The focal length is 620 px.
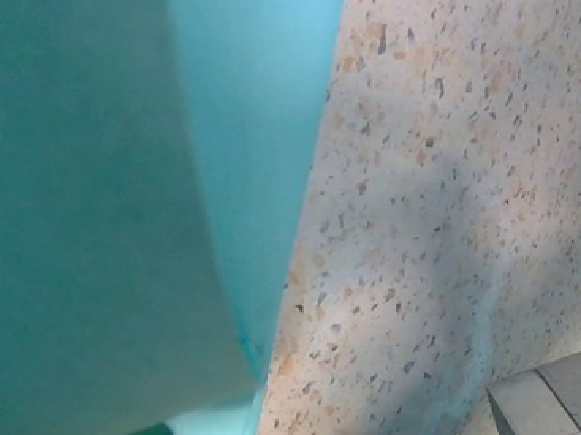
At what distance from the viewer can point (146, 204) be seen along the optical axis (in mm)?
73

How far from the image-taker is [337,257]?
111mm

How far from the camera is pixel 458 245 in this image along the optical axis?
0.478 ft

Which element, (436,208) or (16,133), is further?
(436,208)

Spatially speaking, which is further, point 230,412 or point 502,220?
point 502,220

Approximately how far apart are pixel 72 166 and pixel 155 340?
2.7 cm

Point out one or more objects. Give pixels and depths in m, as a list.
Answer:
- cyan paper (64, 182): 0.065 m

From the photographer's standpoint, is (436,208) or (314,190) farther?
(436,208)

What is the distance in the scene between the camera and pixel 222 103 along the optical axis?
77mm

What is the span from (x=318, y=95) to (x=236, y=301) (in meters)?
0.033

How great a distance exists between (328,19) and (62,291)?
0.053 m

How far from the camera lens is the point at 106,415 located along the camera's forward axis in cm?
7.8

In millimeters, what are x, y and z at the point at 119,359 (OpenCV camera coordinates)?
(-22, 18, 77)

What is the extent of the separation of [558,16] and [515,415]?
97 mm

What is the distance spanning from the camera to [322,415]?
0.402 feet

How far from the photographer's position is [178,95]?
7.1 centimetres

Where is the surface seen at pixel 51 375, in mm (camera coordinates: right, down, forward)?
(-28, 19, 70)

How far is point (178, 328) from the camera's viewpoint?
8.2cm
